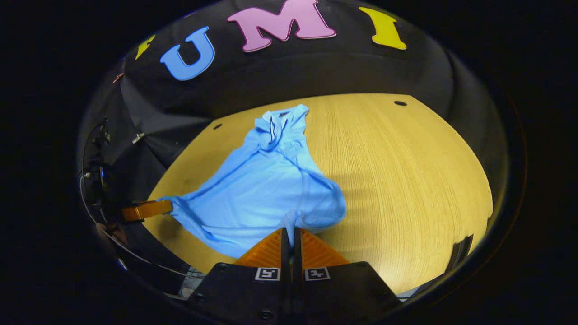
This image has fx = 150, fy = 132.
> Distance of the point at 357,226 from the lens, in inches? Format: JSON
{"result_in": 6.3}
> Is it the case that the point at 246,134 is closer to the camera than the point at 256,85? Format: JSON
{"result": true}
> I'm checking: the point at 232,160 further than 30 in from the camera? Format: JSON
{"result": false}
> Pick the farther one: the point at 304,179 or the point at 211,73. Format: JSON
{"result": "point at 211,73"}
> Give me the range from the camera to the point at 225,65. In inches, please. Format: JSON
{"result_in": 16.1}
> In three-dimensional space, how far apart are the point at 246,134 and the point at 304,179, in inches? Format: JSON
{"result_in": 10.5}
